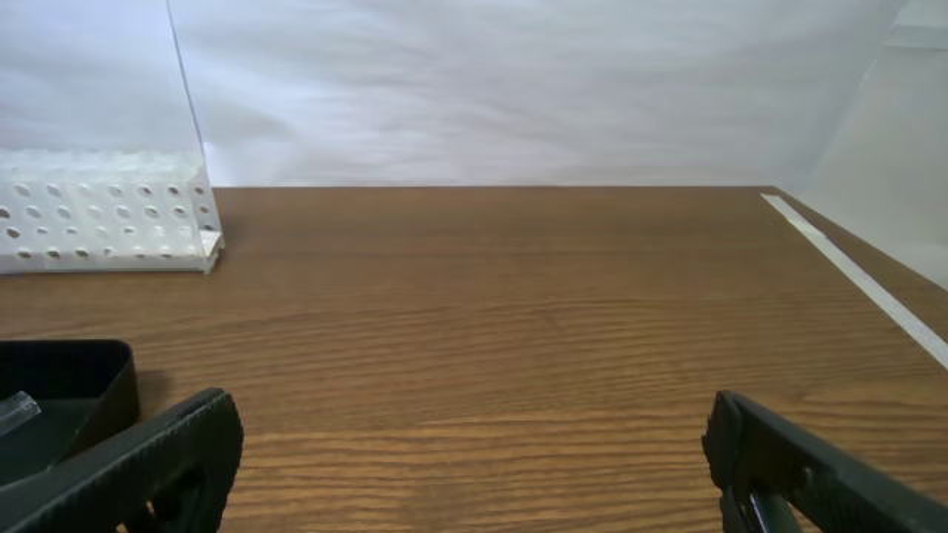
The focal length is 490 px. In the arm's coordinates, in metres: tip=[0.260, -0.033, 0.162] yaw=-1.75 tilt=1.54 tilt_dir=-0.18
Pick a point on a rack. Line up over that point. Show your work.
Rack: at (104, 215)
Where the gripper would land: below the picture
Offset right in the picture ≈ -0.309 m
Offset up in the picture ≈ 0.295 m
Picture right, in the arm's axes = (cos(yaw), sin(yaw)) = (cos(-1.75), sin(-1.75)) = (-0.178, -0.984)
Picture up, in the arm's axes = (-sin(yaw), cos(yaw)) = (0.984, -0.178)
Move = offset right × picture right + offset up × picture up = -0.309 × (-0.178, -0.984) + 0.295 × (0.984, -0.178) = (0.345, 0.252) m
New position = tip + move = (0.260, -0.033) + (0.345, 0.252) = (0.605, 0.219) m
Length of the move = √(0.345² + 0.252²) = 0.427 m
Lined up before the move (within 0.02 m)? 0.427 ≥ 0.02, so no
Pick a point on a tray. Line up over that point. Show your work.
Tray: at (67, 376)
Where the gripper would land: below the picture
Offset right in the picture ≈ -0.259 m
Offset up in the picture ≈ 0.159 m
Picture right, in the arm's axes = (cos(yaw), sin(yaw)) = (cos(-1.75), sin(-1.75)) = (-0.178, -0.984)
Picture up, in the arm's axes = (-sin(yaw), cos(yaw)) = (0.984, -0.178)
Move = offset right × picture right + offset up × picture up = -0.259 × (-0.178, -0.984) + 0.159 × (0.984, -0.178) = (0.203, 0.227) m
New position = tip + move = (0.260, -0.033) + (0.203, 0.227) = (0.463, 0.194) m
Length of the move = √(0.203² + 0.227²) = 0.305 m
Lined up before the move (within 0.02 m)? 0.305 ≥ 0.02, so no
